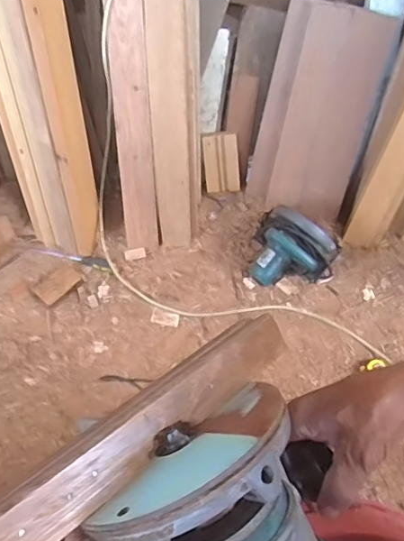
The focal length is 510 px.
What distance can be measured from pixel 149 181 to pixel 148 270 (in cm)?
26.0

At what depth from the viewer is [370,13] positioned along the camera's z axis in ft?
4.16

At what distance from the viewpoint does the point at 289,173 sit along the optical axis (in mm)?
1517

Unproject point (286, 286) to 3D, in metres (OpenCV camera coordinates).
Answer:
(0.238, 0.044, 1.437)

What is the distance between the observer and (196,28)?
1291 millimetres

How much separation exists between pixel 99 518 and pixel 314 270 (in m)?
1.14

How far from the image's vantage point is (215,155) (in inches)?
61.62

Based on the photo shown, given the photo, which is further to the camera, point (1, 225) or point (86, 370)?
point (1, 225)

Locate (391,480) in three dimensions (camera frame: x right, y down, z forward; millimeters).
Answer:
(457, 503, 1221)

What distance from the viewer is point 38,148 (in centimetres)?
130.2

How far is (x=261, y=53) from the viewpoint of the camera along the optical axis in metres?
1.45

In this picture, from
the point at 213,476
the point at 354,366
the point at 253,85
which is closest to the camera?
the point at 213,476

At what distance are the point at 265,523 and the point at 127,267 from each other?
1.21 m

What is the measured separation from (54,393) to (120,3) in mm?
953

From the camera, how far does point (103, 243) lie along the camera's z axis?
4.914ft

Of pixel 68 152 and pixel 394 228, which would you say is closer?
pixel 68 152

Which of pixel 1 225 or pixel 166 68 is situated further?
pixel 1 225

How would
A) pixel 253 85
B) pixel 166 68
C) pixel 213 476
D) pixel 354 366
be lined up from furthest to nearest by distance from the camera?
pixel 253 85, pixel 354 366, pixel 166 68, pixel 213 476

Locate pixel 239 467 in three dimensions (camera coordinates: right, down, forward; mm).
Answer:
(21, 110, 286)

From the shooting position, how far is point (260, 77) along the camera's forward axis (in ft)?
4.87

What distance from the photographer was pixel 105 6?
1.16 m

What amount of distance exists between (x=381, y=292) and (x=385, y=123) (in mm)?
457

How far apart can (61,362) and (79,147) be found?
1.853ft
